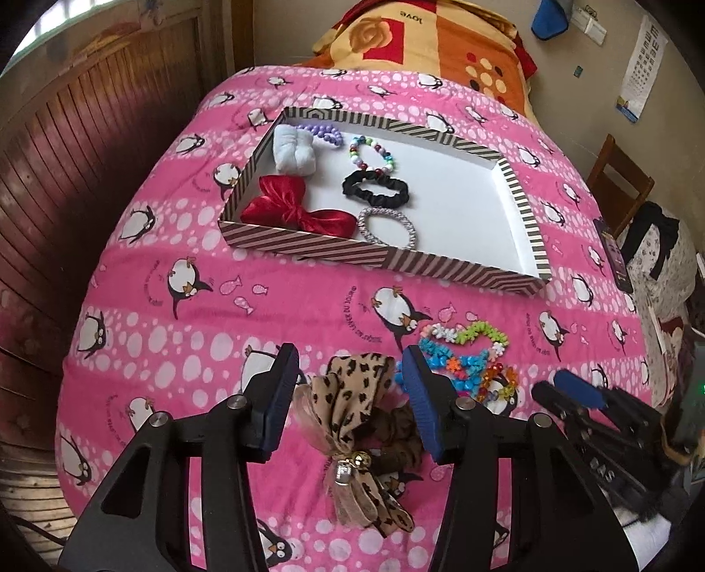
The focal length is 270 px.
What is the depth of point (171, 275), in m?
0.21
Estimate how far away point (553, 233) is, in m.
0.32
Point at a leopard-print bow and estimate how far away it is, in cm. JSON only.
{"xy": [331, 410], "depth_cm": 15.8}
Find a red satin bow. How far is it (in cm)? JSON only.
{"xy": [277, 209], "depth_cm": 23.6}
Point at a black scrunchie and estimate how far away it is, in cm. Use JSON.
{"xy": [351, 189], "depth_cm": 27.0}
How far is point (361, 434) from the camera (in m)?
0.17
